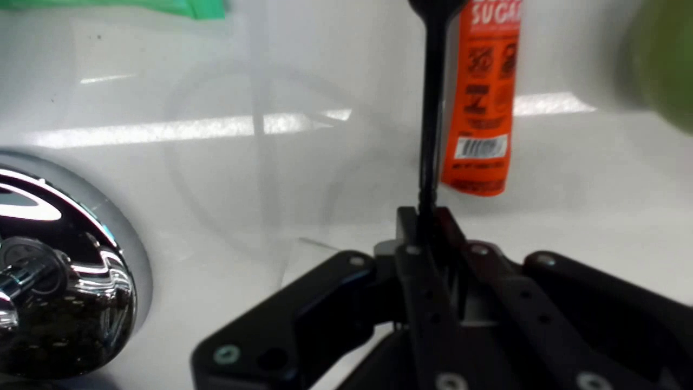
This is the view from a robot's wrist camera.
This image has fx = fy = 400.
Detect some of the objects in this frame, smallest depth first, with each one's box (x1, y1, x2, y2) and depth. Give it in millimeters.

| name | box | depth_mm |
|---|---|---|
| green round object | [633, 0, 693, 134] | 132 |
| shiny black metal object | [0, 165, 137, 379] | 208 |

